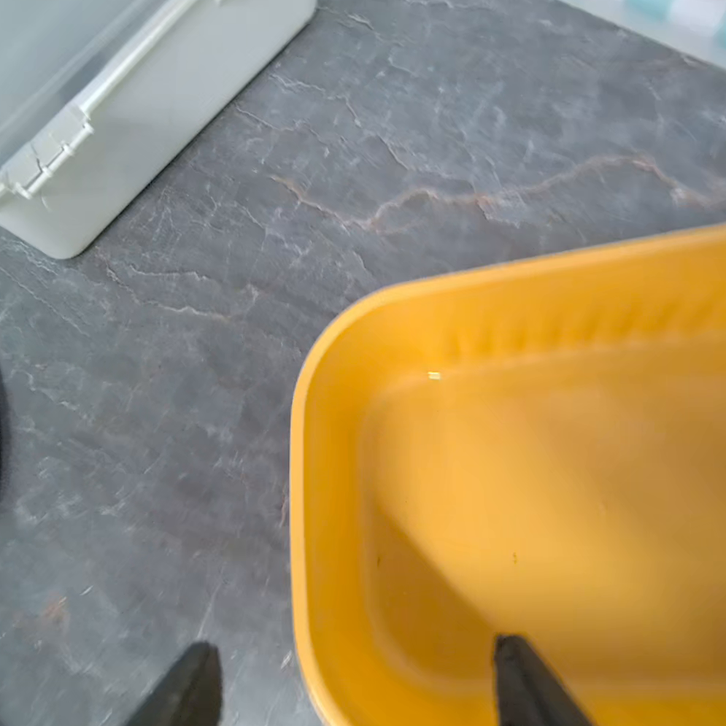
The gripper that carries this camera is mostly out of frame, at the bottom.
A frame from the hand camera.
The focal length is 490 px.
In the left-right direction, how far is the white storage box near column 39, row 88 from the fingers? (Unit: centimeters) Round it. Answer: 17cm to the left
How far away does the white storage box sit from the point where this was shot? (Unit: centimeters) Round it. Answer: approximately 27cm
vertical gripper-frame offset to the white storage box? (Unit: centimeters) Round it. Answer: 11cm up
